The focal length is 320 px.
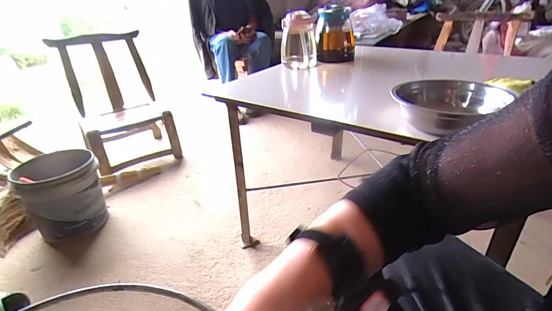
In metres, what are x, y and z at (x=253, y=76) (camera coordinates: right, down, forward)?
(-0.078, -0.268, 1.093)

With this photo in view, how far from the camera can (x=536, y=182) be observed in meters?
0.249

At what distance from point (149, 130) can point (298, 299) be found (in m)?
1.831

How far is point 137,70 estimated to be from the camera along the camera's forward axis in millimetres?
1677

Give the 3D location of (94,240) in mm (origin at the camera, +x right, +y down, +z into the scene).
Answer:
(-666, 313, 1177)

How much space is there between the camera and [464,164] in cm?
27.7

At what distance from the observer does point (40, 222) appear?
3.687ft

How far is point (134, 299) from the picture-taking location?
3.064ft

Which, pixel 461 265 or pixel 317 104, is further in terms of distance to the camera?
pixel 317 104

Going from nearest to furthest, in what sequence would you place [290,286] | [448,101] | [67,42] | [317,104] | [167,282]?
[290,286] → [448,101] → [167,282] → [317,104] → [67,42]

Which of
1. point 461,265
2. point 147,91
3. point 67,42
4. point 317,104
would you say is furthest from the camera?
point 147,91

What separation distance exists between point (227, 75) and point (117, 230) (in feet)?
4.610

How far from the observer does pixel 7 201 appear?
1.232 meters

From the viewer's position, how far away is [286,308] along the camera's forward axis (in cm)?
25.6

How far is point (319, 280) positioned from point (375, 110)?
137.2 centimetres

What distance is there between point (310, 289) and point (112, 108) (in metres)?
1.723

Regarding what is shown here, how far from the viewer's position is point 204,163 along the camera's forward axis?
1463mm

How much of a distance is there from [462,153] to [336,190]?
3.762 feet

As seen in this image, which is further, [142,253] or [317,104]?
[317,104]

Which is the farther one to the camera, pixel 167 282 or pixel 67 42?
pixel 67 42

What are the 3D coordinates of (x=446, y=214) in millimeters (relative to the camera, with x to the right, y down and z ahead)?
(158, 55, 296)

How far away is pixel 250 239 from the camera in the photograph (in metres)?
1.126

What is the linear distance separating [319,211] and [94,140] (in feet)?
3.537
